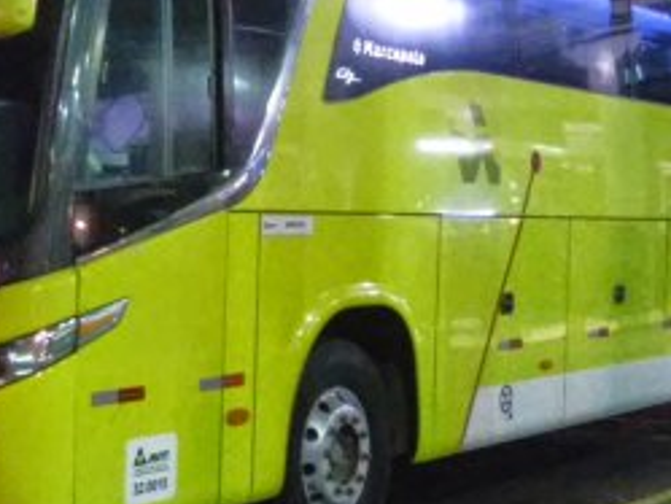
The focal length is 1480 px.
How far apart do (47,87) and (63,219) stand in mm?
492

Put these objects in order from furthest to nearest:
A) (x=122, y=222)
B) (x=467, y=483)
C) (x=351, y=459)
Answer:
(x=467, y=483) → (x=351, y=459) → (x=122, y=222)

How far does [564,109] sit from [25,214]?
449cm

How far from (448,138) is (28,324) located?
3087 millimetres

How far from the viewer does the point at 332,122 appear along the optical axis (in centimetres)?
678

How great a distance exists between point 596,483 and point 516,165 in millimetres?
2369

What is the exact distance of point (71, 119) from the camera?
5.42 metres

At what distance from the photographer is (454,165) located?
25.4 feet

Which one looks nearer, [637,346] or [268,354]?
[268,354]

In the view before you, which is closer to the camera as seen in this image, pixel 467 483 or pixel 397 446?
pixel 397 446

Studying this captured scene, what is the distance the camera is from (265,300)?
6.41 m

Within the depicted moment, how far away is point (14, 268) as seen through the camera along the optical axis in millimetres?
5265

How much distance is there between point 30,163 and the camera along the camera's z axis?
5325mm

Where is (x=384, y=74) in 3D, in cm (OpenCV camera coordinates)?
(23, -86, 714)

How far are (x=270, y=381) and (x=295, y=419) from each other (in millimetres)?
334

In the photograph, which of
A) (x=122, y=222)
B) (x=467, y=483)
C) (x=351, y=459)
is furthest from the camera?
(x=467, y=483)

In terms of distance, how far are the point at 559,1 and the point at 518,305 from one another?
1886 mm

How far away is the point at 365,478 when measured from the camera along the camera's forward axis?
23.8 feet

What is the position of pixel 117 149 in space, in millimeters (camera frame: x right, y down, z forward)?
(-847, -397, 5675)

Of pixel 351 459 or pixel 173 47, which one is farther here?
pixel 351 459

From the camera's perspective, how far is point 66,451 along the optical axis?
541 cm

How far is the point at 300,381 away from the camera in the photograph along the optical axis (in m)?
6.71

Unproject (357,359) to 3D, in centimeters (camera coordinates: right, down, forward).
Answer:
(10, 51, 714)
